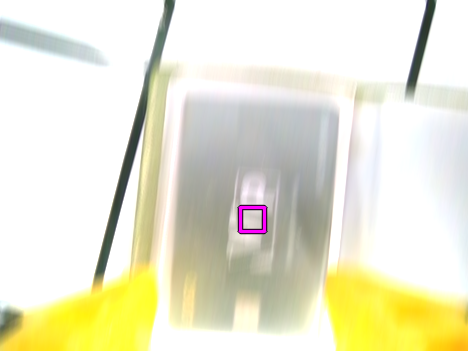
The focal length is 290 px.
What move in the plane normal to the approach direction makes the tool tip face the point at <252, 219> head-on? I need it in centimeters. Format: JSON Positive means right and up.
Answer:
{"right_cm": 0.4, "up_cm": 1.4}
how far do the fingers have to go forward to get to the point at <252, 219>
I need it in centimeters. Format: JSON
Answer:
{"estimate_cm": 1.6}
